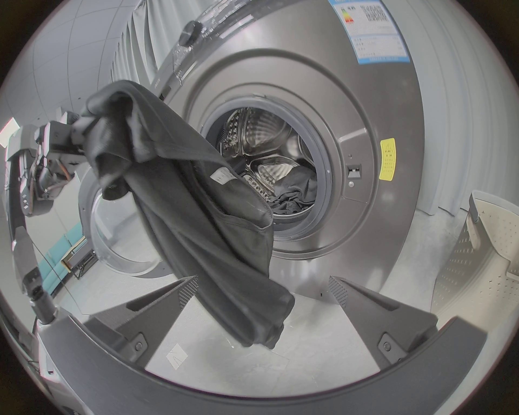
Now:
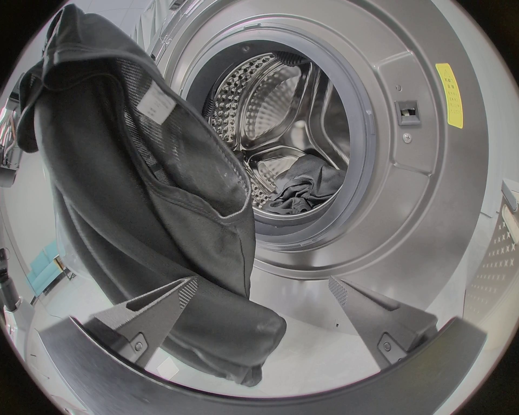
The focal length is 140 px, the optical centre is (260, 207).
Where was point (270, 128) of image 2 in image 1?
[268, 139]
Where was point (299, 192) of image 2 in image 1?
[291, 197]
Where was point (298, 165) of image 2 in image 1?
[291, 176]
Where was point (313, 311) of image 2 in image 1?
[304, 283]
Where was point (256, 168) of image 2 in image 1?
[257, 171]
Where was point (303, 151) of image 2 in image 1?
[296, 160]
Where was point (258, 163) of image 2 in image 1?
[258, 166]
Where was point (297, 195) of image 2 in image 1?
[290, 200]
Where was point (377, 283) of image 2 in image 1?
[341, 262]
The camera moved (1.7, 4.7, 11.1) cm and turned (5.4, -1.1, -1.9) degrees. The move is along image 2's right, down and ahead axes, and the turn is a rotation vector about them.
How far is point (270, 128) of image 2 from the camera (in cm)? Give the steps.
Same point in image 1: (268, 139)
Lens distortion: too large to triangulate
Depth by eye ≈ 42.9 cm
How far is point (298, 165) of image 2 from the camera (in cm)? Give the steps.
Same point in image 1: (291, 176)
Lens distortion: small
Without the rotation = (291, 176) rotated by (-5.4, 1.1, 1.9) degrees = (294, 191)
Shift in y = 191 − 165 = 26 px
Pixels from centre = 191 − 207 = -16 px
Depth = (focal length × move down − pixels from centre × move ahead) ÷ shift = (140 × 4.7 − (-16) × 11.1) ÷ 26 = (658 − (-177.6)) ÷ 26 = 835.6 ÷ 26 = 32.1 cm
